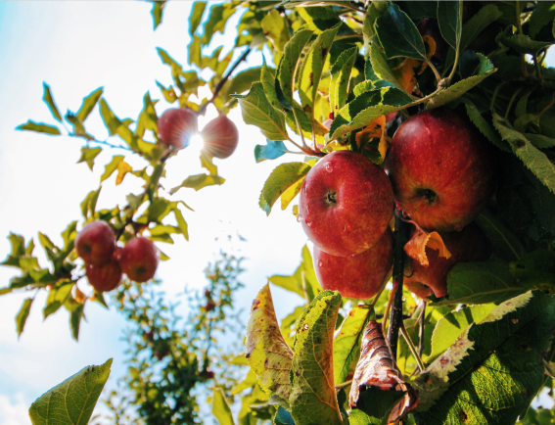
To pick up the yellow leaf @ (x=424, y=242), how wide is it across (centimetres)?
Approx. 2.9 centimeters
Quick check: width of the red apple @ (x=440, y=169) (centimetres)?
Approx. 7.1 centimeters
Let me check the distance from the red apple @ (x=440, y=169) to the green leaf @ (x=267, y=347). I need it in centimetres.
Approx. 16.3 centimeters
